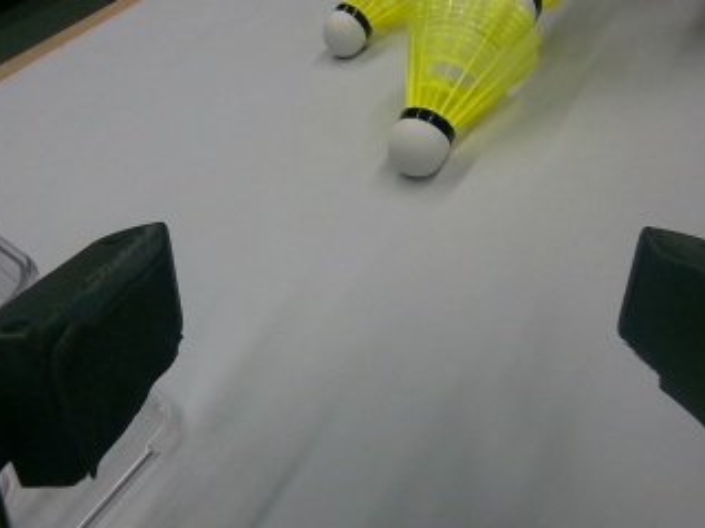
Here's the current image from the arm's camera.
[request] farther from camera: the shuttlecocks @ 461,67 or the point at 232,45? Format: JSON
[reply] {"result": "point at 232,45"}
[request] closer to camera: the point at 49,216 or the point at 360,474? Format: JSON
[reply] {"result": "point at 360,474"}
[request] From the camera, how far is the point at 439,100 in cm? Format: JSON
[reply] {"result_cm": 20.5}
[request] What's the distance to the point at 320,397 from the camera position in cm? Format: JSON
[reply] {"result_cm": 15.9}
